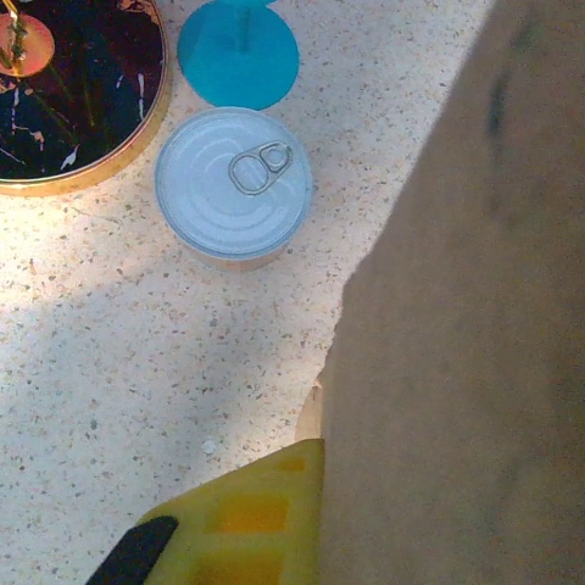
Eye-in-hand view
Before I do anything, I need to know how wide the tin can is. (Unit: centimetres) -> about 7.4 centimeters
